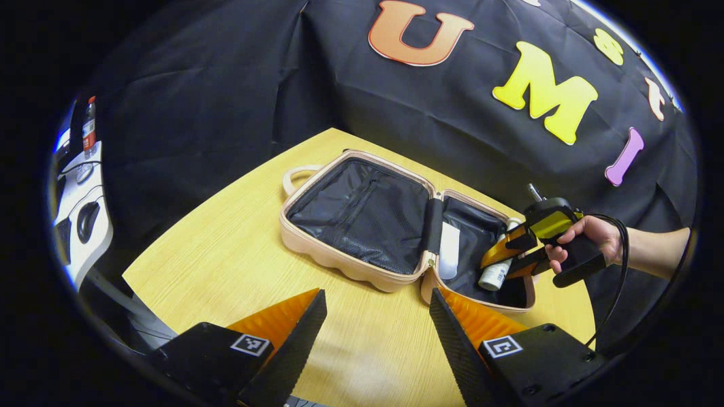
Depth comparison between the surface at x=331, y=167 and the surface at x=335, y=299: which is farther?
Answer:
surface at x=331, y=167
From where this photo was taken, how far away is the surface at x=375, y=188 (cm)?
Answer:
41.4
What's the camera depth reading for the surface at x=456, y=246 (cm)?
Answer:
38.0
how far away is the surface at x=430, y=97 from the camera in this shot
Answer in cm.
Answer:
53.9
At what distance from the camera does the surface at x=536, y=233 appear (cm)?
Answer:
23.7
Estimate the distance between the camera and the surface at x=408, y=131. Answer in cm.
Answer:
63.0
How far does the surface at x=430, y=97 sit from the surface at x=408, y=131 (cm)?
Answer:
14.2
